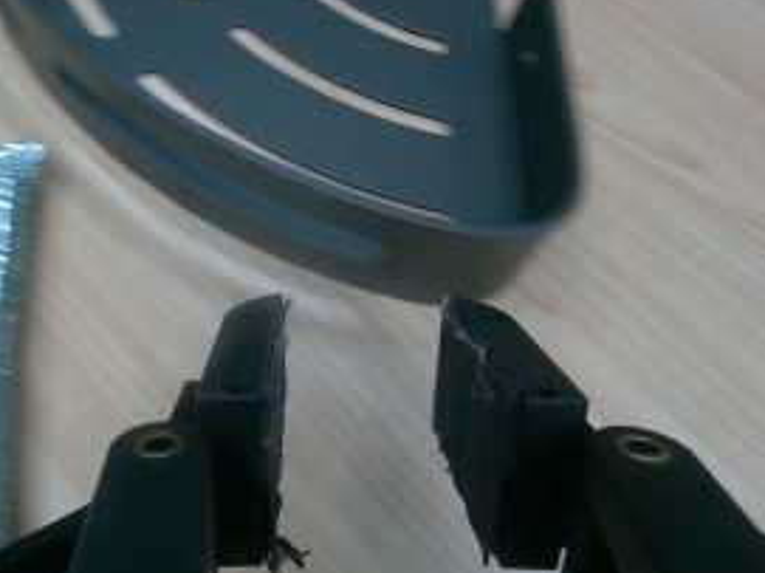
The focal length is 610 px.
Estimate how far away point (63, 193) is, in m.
0.191
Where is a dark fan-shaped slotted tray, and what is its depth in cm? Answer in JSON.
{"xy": [337, 114], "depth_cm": 21.5}
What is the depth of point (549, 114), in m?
0.189
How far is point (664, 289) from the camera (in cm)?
20.2
